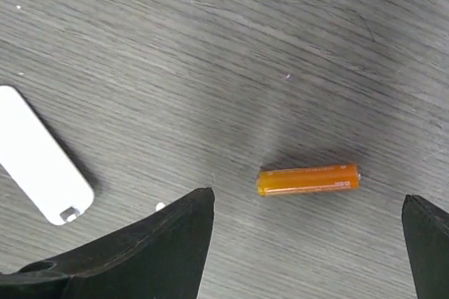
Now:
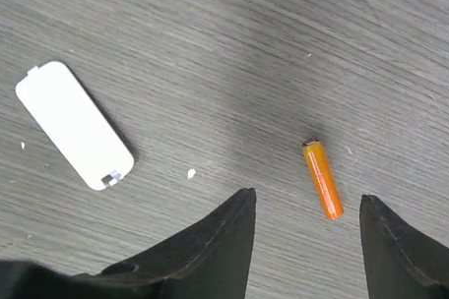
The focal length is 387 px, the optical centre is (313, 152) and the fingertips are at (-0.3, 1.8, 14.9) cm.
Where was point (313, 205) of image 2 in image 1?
[298, 245]
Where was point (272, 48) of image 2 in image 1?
[243, 69]
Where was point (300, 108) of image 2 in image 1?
[279, 138]
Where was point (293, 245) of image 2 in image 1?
[277, 287]
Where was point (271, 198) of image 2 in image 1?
[249, 235]
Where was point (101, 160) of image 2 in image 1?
[60, 192]
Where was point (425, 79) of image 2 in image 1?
[431, 103]
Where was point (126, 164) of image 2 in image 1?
[86, 198]
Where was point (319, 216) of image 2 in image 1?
[305, 257]
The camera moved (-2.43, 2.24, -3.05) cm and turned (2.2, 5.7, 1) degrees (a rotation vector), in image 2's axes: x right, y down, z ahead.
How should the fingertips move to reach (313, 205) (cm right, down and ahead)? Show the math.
Match in image 1: (298, 245)
Lens distortion: small
Corrected for the turn = (298, 245) rotated by (-2.2, -5.7, -1) degrees = (261, 262)
Shift in y = 262 − 205 = 57 px
Pixels from centre = 262 − 152 = 110 px
Depth = (focal length × move down − pixels from centre × move ahead) ÷ shift = (387 × 2.24 − 110 × (-3.05)) ÷ 57 = (866.88 − (-335.5)) ÷ 57 = 1202.38 ÷ 57 = 21.1 cm
Right of the camera = (x − centre x) × depth ÷ focal length = (313 − 313) × 21.1 ÷ 387 = 0.0 cm
Down from the camera = (y − centre y) × depth ÷ focal length = (205 − 152) × 21.1 ÷ 387 = 2.9 cm
From the fingertips = (right, down, depth) − fingertips = (0.0, 2.9, 21.1) − (-0.3, 1.8, 14.9) = (0.3, 1.1, 6.2) cm
Between the fingers? no
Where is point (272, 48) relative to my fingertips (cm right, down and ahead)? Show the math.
Match in image 1: (243, 69)
Lens distortion: small
Corrected for the turn = (243, 69) rotated by (-2.2, -5.7, -1) degrees = (202, 84)
Shift in x = 202 − 272 = -70 px
Pixels from centre = 202 − 313 = -111 px
Depth = (focal length × move right − pixels from centre × move ahead) ÷ shift = (387 × (-2.43) − (-111) × (-3.05)) ÷ (-70) = (-940.41 − 338.55) ÷ (-70) = -1278.96 ÷ (-70) = 18.3 cm
Right of the camera = (x − centre x) × depth ÷ focal length = (272 − 313) × 18.3 ÷ 387 = -1.9 cm
Down from the camera = (y − centre y) × depth ÷ focal length = (48 − 152) × 18.3 ÷ 387 = -4.9 cm
From the fingertips = (right, down, depth) − fingertips = (-1.9, -4.9, 18.3) − (-0.3, 1.8, 14.9) = (-1.6, -6.7, 3.4) cm
Between the fingers? no
